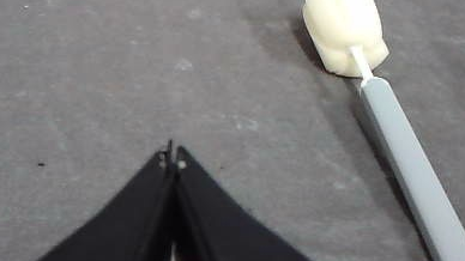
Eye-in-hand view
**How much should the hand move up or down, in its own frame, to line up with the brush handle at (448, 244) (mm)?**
Down: 108 millimetres.

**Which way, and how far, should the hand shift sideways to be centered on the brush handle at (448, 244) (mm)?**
Right: 134 millimetres.

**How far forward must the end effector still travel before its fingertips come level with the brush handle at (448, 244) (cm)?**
10.1 centimetres.

